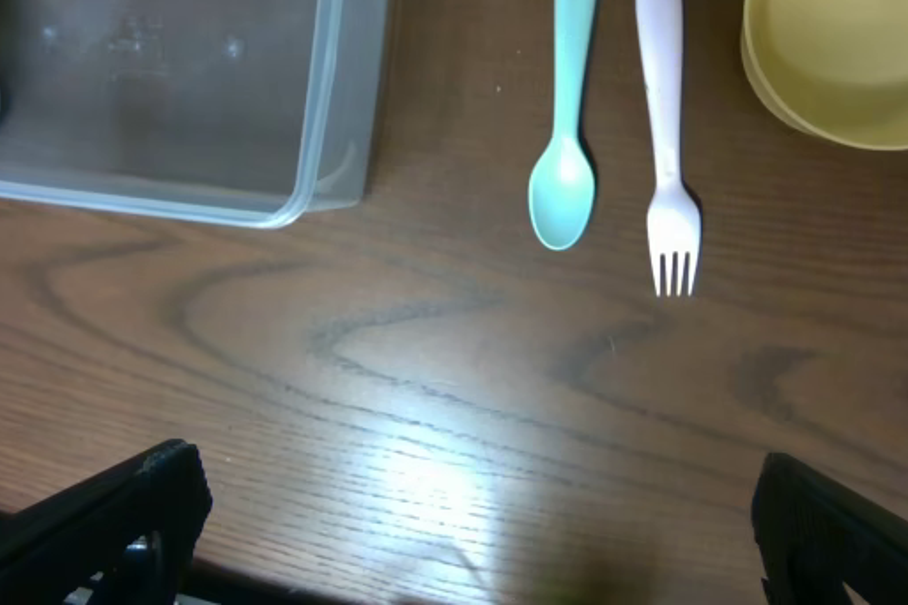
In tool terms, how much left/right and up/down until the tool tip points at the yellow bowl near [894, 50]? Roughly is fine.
right by 0.20m / up by 0.06m

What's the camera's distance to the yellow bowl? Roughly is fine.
about 0.27m

